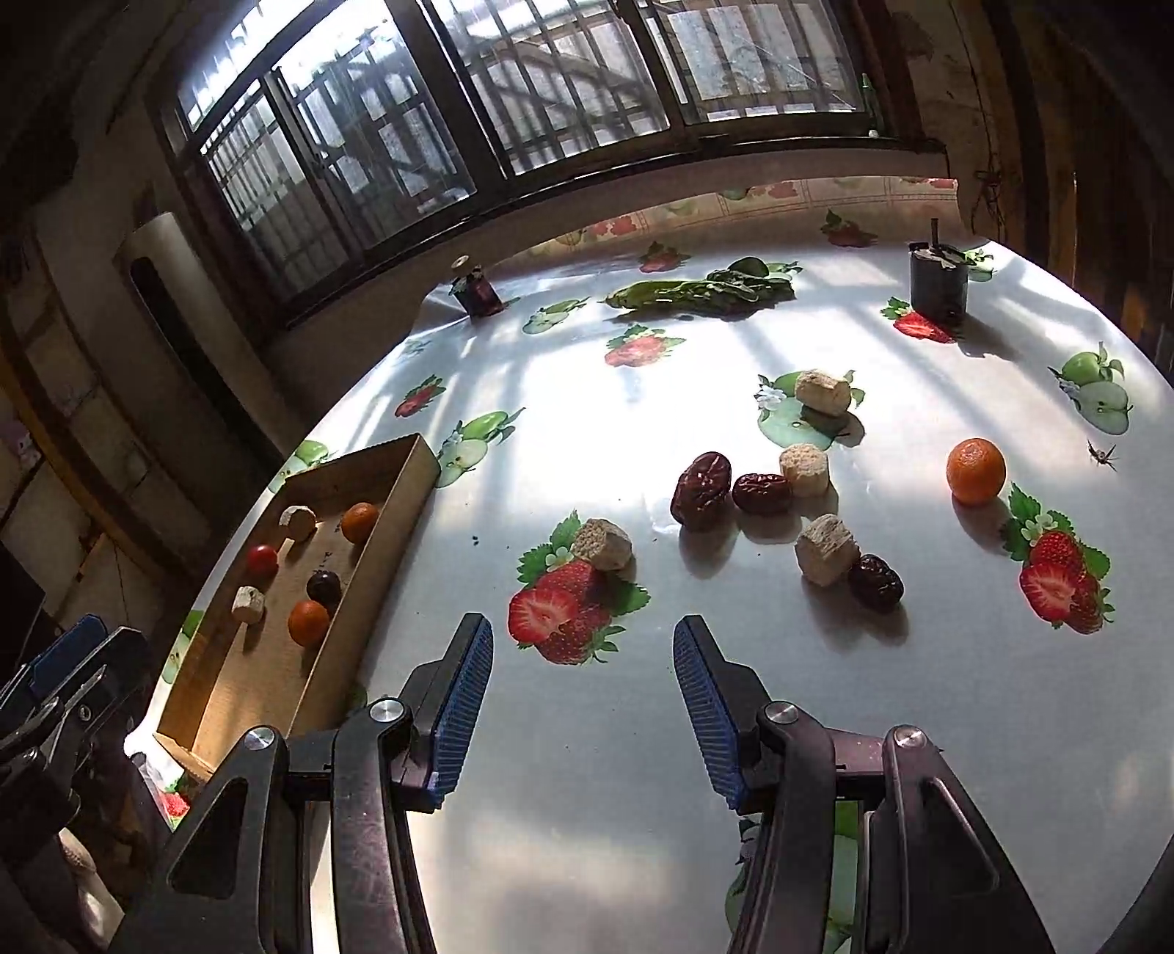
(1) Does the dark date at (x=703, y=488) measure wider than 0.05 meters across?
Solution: No.
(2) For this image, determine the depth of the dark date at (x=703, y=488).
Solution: In camera coordinates, the dark date at (x=703, y=488) has a depth of 8.4 inches.
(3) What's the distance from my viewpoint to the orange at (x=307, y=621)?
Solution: From the lens, the orange at (x=307, y=621) is about 9.8 inches away.
